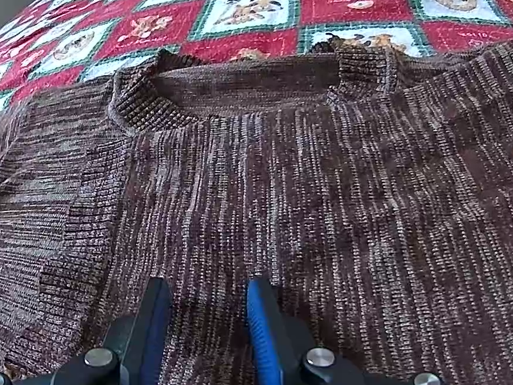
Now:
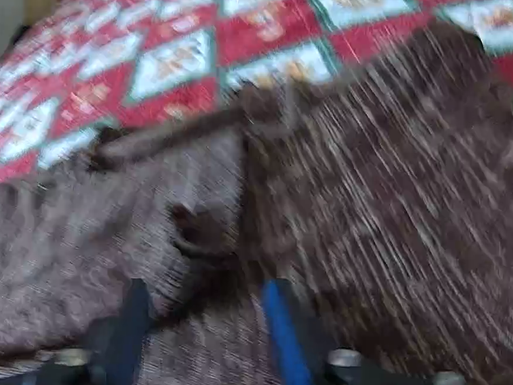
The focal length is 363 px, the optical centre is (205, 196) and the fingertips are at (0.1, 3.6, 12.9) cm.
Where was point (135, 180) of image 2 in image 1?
[196, 114]
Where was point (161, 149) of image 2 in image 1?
[231, 86]
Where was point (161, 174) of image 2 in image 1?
[227, 112]
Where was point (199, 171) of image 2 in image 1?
[272, 116]
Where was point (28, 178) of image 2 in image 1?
[67, 92]
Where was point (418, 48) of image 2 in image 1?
out of view
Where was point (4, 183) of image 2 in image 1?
[37, 95]
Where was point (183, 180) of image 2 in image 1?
[252, 122]
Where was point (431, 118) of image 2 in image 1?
out of view
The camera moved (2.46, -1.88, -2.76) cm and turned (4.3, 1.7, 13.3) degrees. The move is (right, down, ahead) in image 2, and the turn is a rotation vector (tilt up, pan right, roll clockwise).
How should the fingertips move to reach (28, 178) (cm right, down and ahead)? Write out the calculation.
Match in image 1: (67, 92)
Lens distortion: too large to triangulate
Depth by eye ≈ 28.4 cm
Right of the camera ≈ -15.1 cm
Down from the camera ≈ -1.5 cm
Offset = (right, down, depth) − fingertips = (-15.1, -1.5, 28.4) − (0.1, 3.6, 12.9) = (-15.2, -5.1, 15.5) cm
Would closing now pinch that exact spot? no
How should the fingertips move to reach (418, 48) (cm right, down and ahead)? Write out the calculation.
Match in image 1: out of view, so can't triangulate
Depth by eye ≈ 14.9 cm
Right of the camera ≈ 10.8 cm
Down from the camera ≈ -7.5 cm
Offset = (right, down, depth) − fingertips = (10.8, -7.5, 14.9) − (0.1, 3.6, 12.9) = (10.7, -11.1, 2.0) cm
Would closing now pinch that exact spot? no
